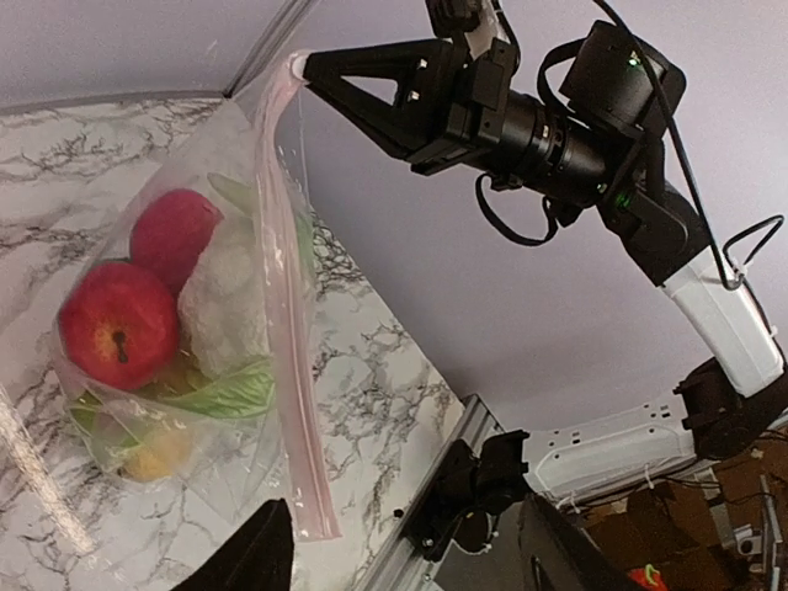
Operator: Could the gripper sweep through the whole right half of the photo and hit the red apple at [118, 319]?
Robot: No.
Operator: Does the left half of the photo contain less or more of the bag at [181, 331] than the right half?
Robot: More.
